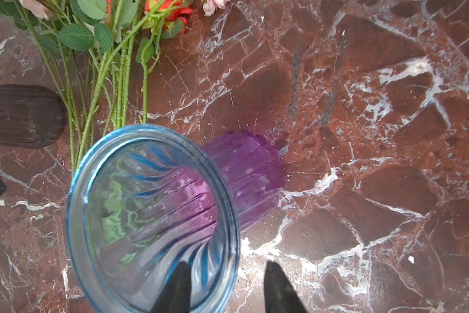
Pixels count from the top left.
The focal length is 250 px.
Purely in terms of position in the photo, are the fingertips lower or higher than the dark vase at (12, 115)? The fingertips are lower in the photo.
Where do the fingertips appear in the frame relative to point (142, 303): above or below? The fingertips appear above point (142, 303) in the frame.
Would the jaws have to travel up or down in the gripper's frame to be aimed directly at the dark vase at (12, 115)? Move the gripper down.
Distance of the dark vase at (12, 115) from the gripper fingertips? 42cm, roughly.
